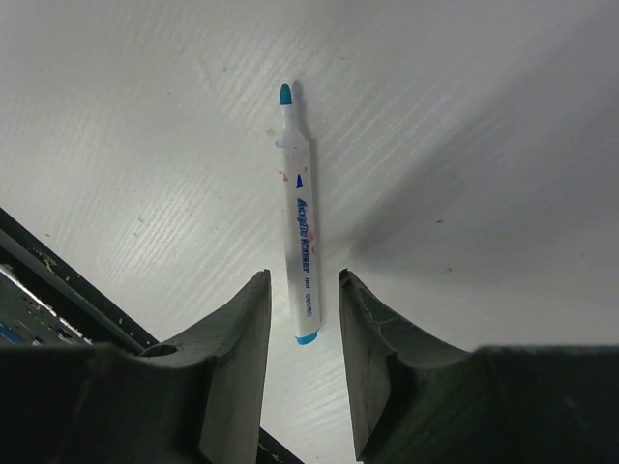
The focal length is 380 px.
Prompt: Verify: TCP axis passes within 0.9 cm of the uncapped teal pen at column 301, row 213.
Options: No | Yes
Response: No

